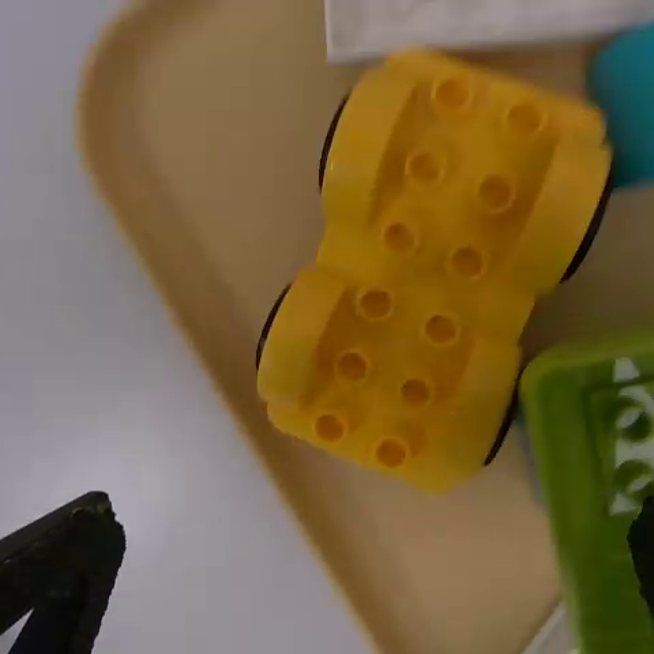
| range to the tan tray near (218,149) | 148 mm. |
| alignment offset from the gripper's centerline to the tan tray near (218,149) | 43 mm to the left, 53 mm up. |
